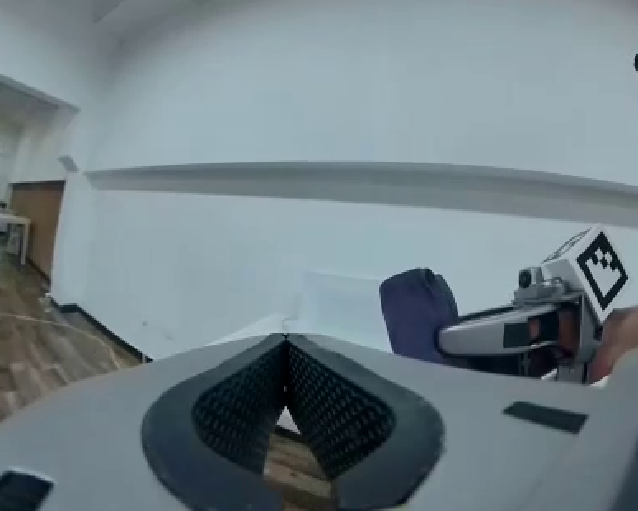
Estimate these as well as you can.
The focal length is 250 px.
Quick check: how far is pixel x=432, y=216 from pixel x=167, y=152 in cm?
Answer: 161.3 centimetres
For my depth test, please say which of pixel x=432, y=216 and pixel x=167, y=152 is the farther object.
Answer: Pixel x=167, y=152
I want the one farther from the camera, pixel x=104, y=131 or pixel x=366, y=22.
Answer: Pixel x=104, y=131
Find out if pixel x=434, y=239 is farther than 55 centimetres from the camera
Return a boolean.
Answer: True
